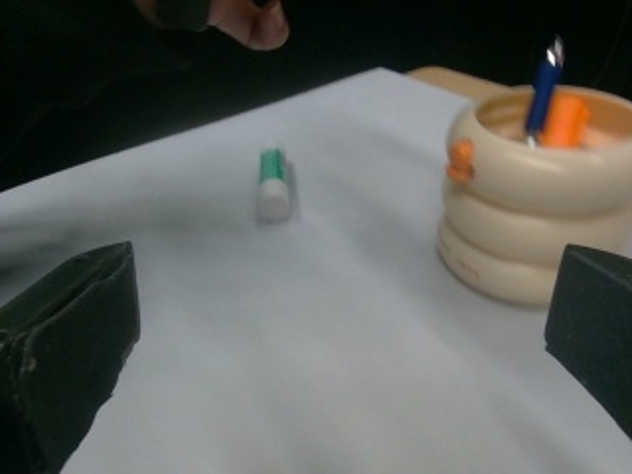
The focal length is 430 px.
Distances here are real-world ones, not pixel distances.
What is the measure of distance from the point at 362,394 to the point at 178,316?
128 millimetres

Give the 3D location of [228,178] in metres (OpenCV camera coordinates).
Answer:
(-0.085, -0.056, 0.409)

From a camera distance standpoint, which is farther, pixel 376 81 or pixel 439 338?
pixel 376 81

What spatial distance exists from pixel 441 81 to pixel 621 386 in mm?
585

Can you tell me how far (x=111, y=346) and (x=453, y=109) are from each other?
473 millimetres

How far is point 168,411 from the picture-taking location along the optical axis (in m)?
0.22

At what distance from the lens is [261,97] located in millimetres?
604

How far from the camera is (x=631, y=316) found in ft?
0.23

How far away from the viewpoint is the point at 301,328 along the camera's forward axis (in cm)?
25.8

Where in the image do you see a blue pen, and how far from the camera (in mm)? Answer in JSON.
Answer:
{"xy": [542, 91], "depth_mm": 247}

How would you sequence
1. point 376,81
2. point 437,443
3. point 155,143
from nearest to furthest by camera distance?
point 437,443 < point 155,143 < point 376,81

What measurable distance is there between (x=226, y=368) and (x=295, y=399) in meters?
0.04

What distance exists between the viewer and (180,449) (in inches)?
8.11

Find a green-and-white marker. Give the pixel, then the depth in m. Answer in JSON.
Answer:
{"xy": [273, 184], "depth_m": 0.342}

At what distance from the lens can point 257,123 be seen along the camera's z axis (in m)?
0.50

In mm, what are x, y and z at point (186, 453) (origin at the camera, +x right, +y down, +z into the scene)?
(-63, 105, 204)

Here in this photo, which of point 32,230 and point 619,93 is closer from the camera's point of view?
point 32,230

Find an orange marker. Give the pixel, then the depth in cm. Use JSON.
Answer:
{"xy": [563, 121], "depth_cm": 24.8}

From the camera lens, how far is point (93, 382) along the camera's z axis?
0.230 feet

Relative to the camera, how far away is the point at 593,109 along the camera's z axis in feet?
0.81
